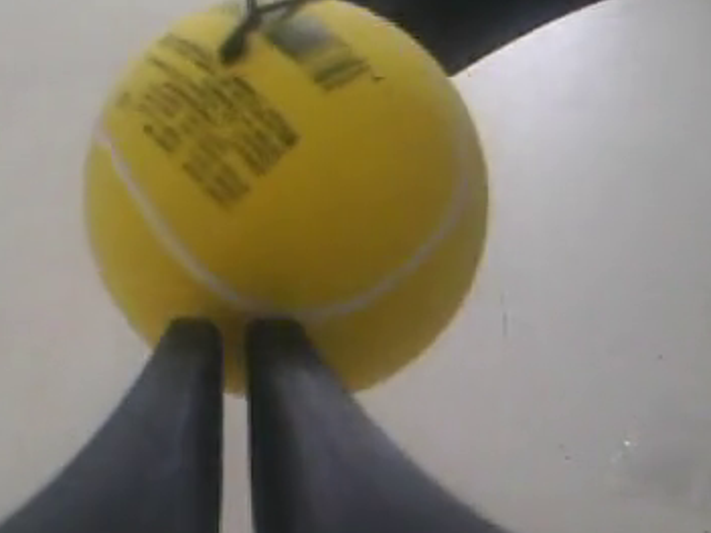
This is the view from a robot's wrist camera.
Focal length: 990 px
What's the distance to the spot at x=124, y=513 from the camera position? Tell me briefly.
About 0.074 meters from the camera.

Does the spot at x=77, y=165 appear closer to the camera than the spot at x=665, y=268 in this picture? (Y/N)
N

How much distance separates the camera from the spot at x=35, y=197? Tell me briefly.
Around 0.439 meters.

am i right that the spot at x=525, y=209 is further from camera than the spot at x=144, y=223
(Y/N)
Y

